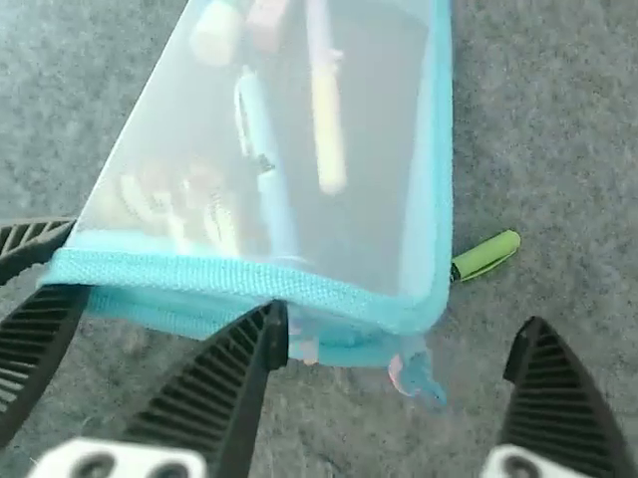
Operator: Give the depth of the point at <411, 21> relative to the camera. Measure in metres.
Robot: approx. 0.259 m
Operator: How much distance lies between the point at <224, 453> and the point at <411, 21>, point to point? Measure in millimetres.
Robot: approx. 252 mm
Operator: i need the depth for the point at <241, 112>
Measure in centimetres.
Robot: approx. 22.6 cm
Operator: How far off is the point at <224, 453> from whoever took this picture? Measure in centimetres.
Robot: approx. 7.8 cm
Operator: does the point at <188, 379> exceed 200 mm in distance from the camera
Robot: no
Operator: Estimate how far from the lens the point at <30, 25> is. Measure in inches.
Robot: approx. 9.9 in
